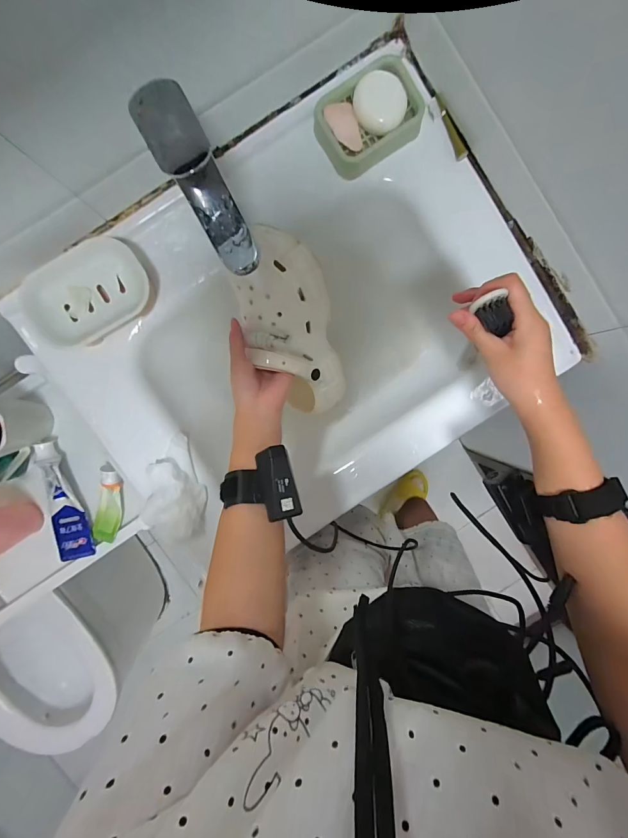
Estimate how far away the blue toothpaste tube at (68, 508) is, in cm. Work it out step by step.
Edges: (46, 440), (79, 559)
Real span ≈ 19.4 cm
Span in pixels = √((79 − 46)² + (559 − 440)²) = 123 px
Focal length ≈ 360 px
Depth = focal length × real span / span in pixels = 360 × 19.4 / 123 = 56.8 cm
